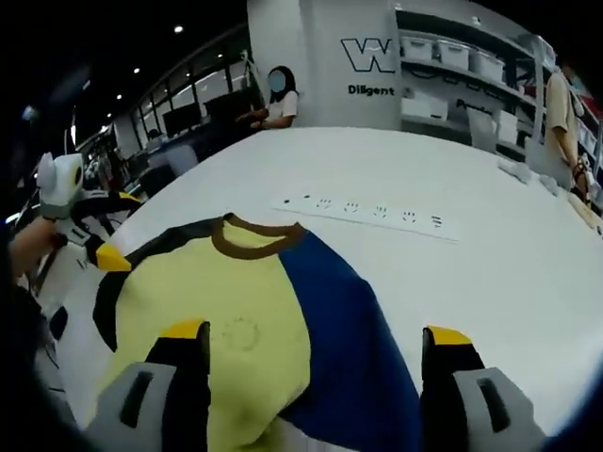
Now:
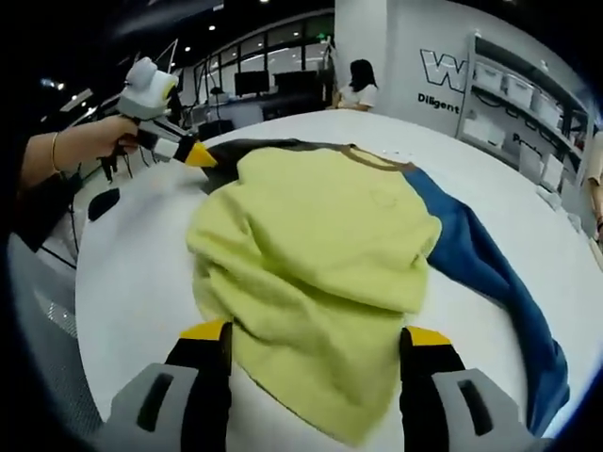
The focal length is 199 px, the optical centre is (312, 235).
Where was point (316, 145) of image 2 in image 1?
[188, 233]
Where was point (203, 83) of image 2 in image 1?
[141, 127]
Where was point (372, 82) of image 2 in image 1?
[293, 88]
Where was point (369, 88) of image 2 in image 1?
[290, 96]
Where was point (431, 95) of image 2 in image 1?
[362, 84]
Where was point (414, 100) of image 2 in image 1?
[344, 94]
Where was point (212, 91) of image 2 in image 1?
[150, 135]
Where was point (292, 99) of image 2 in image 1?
[220, 128]
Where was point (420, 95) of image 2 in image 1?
[350, 87]
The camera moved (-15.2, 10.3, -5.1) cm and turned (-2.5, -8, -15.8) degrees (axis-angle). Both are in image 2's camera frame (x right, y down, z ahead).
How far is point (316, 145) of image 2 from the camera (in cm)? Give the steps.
In image 1: (188, 233)
Lens distortion: too large to triangulate
Estimated depth ≈ 34.6 cm
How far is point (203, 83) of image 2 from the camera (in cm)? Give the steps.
In image 1: (141, 127)
Lens distortion: too large to triangulate
Estimated depth ≈ 375.7 cm
